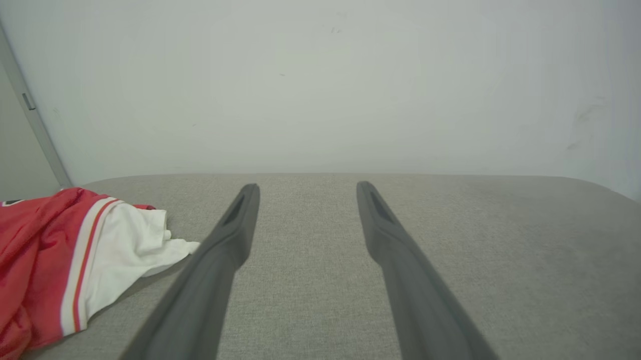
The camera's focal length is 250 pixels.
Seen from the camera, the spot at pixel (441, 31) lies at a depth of 520 mm.
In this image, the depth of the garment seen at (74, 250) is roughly 223 mm.
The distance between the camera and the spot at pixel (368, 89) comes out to 559 mm.
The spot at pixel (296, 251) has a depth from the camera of 275 mm.
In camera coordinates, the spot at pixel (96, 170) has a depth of 591 mm.
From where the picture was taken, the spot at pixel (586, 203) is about 411 mm away.
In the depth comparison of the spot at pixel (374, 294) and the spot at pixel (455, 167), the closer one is the spot at pixel (374, 294).
